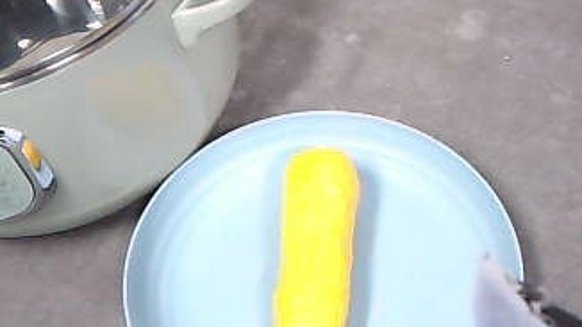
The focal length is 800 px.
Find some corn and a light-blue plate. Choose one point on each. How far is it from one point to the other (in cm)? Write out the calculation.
Corn: pixel (320, 181), depth ≈ 41.5 cm
Light-blue plate: pixel (202, 261), depth ≈ 44.0 cm
Difference across the image ≈ 7.6 cm
Depth difference = 44.0 - 41.5 = 2.5 cm
Total distance = sqrt(difference across the image^2 + depth difference^2) = sqrt(7.6^2 + 2.5^2) = 8.0 cm
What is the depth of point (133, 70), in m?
0.397
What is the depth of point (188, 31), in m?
0.407
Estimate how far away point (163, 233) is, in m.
0.446
